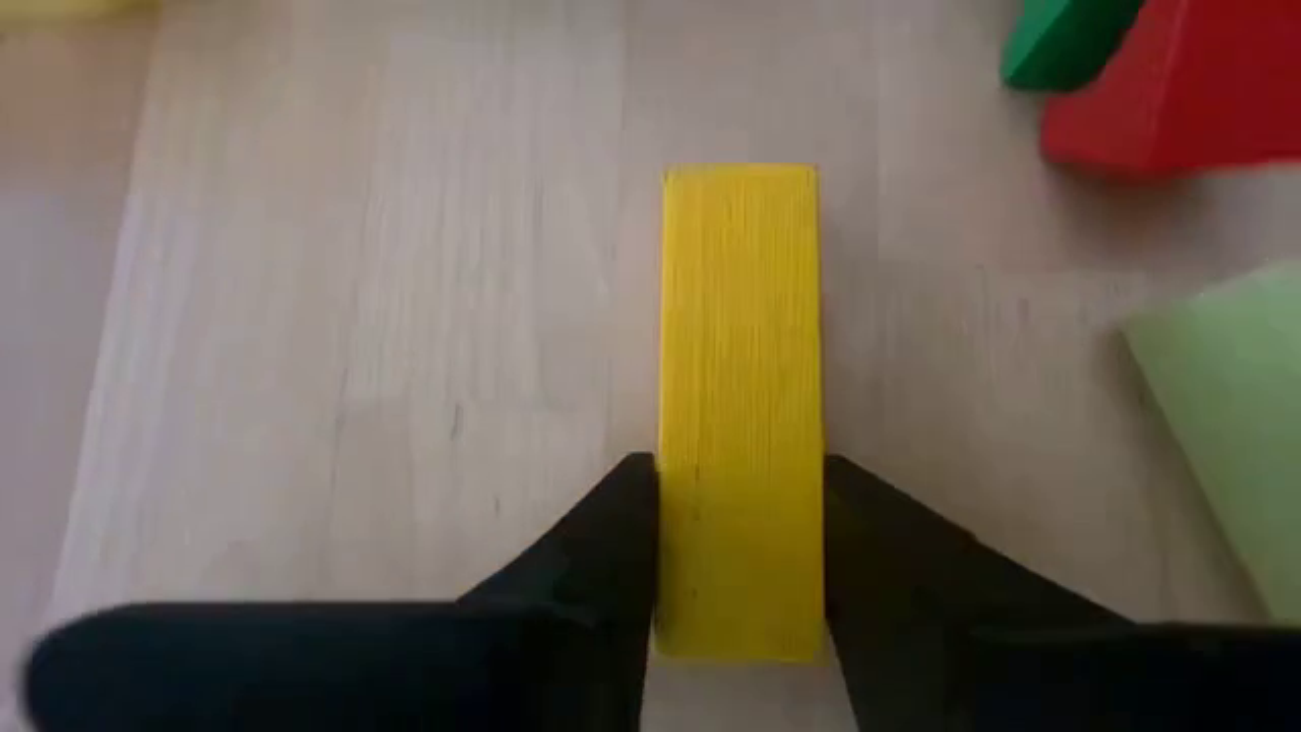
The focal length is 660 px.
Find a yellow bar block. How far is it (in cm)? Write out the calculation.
Location: (738, 324)
Edges: (739, 165), (739, 659)
Span in the image = 659 - 165 = 494 px
Real span: about 7.1 cm
Distance = focal length * real span / span in the image = 660 * 7.1 / 494 = 9.5 cm
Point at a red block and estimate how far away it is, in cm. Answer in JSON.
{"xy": [1190, 104], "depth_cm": 8.8}
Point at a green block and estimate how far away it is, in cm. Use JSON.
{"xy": [1216, 346], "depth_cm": 9.1}
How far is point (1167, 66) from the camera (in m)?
0.086
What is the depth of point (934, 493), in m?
0.110
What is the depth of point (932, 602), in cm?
6.4
